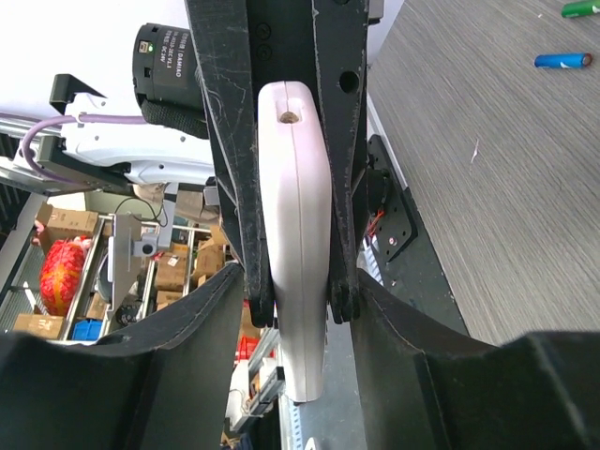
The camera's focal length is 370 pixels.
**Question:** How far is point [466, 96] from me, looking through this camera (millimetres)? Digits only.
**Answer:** 391

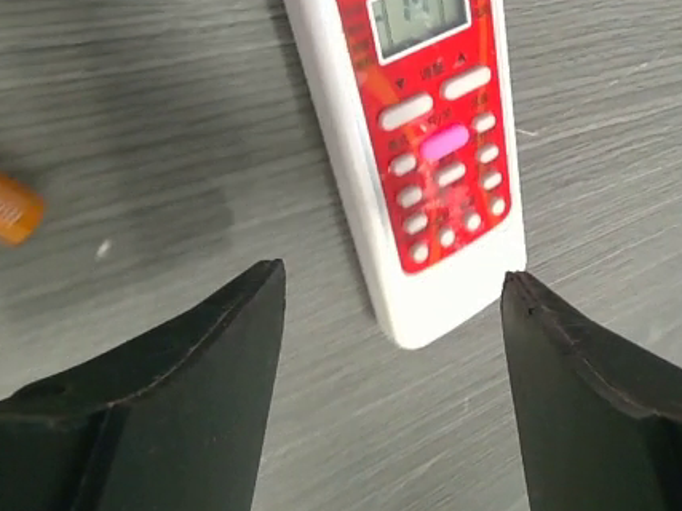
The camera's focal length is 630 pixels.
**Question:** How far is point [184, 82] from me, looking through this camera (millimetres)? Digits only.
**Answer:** 139

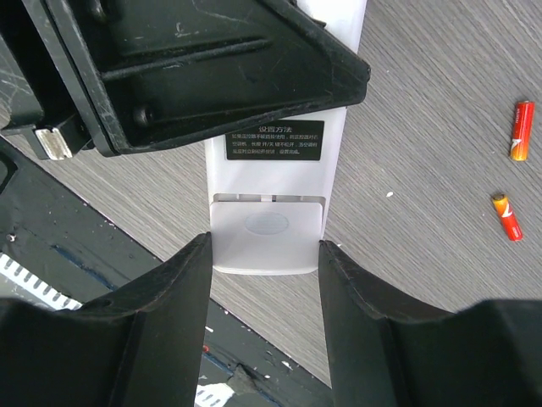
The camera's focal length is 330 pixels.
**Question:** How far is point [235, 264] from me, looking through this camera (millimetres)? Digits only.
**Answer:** 149

